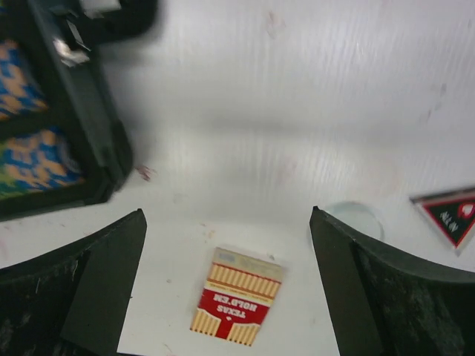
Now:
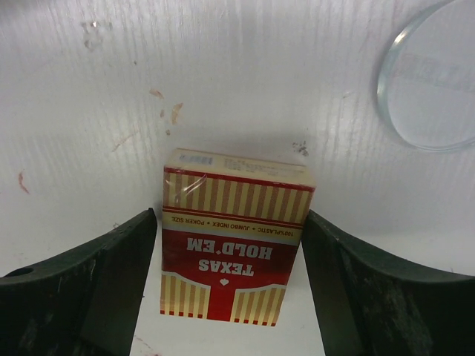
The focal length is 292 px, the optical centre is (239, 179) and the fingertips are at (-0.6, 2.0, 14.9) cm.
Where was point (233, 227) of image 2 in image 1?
[239, 292]
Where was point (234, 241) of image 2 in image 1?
[238, 299]
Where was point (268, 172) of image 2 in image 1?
[260, 269]
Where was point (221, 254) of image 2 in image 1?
[230, 304]
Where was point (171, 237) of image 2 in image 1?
[206, 292]
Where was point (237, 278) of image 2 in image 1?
[235, 317]
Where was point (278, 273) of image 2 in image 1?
[258, 318]
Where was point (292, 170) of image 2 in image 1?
[272, 269]
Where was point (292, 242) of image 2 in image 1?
[267, 304]
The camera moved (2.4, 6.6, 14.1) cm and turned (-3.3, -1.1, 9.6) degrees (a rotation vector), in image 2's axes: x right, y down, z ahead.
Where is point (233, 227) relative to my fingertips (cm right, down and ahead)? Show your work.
In image 1: (239, 292)
Lens distortion: small
With the camera's turn undone = (239, 292) rotated by (3.3, 1.1, -9.6) degrees = (262, 271)
Parallax in y = 271 - 227 = 44 px
Pixels from centre = 271 - 179 = 92 px
Depth = (focal length * move down - pixels from centre * move ahead) / parallax = (292 * 6.6 - 92 * 14.1) / 44 = (1927.2 - 1297.2) / 44 = 630 / 44 = 14.3 cm
Right of the camera = (x - centre x) * depth / focal length = (233 - 239) * 14.3 / 292 = -0.3 cm
Down from the camera = (y - centre y) * depth / focal length = (227 - 179) * 14.3 / 292 = 2.4 cm
From the fingertips = (right, down, depth) - fingertips = (-0.3, 2.4, 14.3) - (-0.6, 2.0, 14.9) = (0.3, 0.4, -0.6) cm
Would closing now pinch that exact spot? yes
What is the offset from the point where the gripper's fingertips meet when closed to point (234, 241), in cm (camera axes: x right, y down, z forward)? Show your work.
In image 1: (238, 299)
Lens distortion: small
With the camera's turn undone = (238, 299) rotated by (3.3, 1.1, -9.6) degrees = (262, 278)
Parallax in y = 278 - 241 = 37 px
Pixels from centre = 278 - 179 = 99 px
Depth = (focal length * move down - pixels from centre * move ahead) / parallax = (292 * 6.6 - 99 * 14.1) / 37 = (1927.2 - 1395.9) / 37 = 531.3 / 37 = 14.4 cm
Right of the camera = (x - centre x) * depth / focal length = (234 - 239) * 14.4 / 292 = -0.2 cm
Down from the camera = (y - centre y) * depth / focal length = (241 - 179) * 14.4 / 292 = 3.1 cm
From the fingertips = (right, down, depth) - fingertips = (-0.2, 3.1, 14.4) - (-0.6, 2.0, 14.9) = (0.4, 1.1, -0.5) cm
Would closing now pinch that exact spot? yes
